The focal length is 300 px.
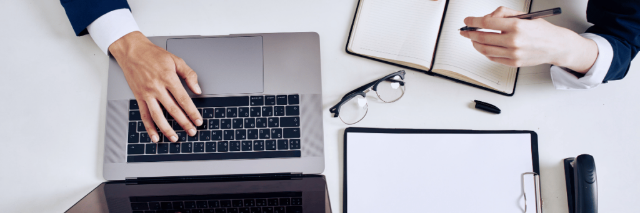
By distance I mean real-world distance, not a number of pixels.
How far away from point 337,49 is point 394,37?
147 mm

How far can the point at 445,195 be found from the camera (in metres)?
0.69

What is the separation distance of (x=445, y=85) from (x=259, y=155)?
49 cm

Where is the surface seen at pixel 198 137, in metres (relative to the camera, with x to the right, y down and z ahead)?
(-0.28, 0.07, 0.69)

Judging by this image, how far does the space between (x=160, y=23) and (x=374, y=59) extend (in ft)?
1.86

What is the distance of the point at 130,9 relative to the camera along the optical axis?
0.79 meters

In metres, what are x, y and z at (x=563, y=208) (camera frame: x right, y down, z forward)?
(0.58, 0.25, 0.71)

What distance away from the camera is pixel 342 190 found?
70cm

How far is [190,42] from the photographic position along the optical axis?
0.75 m

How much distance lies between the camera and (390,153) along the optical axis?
2.31ft

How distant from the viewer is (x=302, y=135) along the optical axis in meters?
0.70

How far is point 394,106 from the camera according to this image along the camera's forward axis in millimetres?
740

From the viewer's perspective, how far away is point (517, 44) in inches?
23.6

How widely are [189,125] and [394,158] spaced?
1.59ft

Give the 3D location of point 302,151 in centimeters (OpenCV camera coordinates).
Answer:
(-4, 10, 69)

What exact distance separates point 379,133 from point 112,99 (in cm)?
65

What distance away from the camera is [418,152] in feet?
2.32

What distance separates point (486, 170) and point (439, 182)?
0.39 feet
